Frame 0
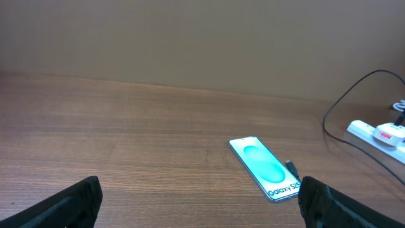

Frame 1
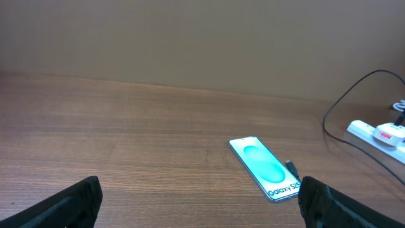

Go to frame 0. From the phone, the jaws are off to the left as seen in the photo.
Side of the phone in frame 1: right.
